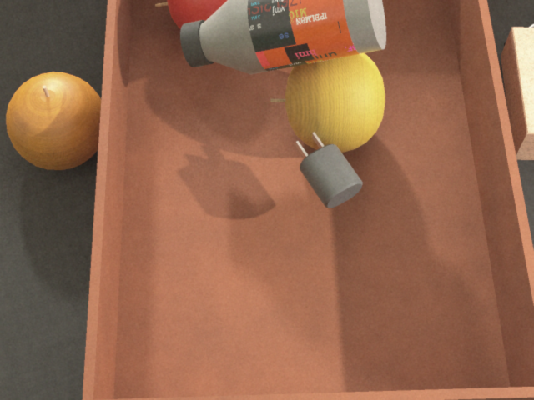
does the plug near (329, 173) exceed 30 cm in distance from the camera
yes

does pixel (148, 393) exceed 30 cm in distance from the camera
yes

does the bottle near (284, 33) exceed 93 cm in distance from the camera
no

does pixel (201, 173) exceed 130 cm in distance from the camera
no

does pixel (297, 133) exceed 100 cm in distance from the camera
no

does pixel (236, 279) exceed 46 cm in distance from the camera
yes

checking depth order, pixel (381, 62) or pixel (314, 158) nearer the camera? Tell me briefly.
Pixel (314, 158) is closest.

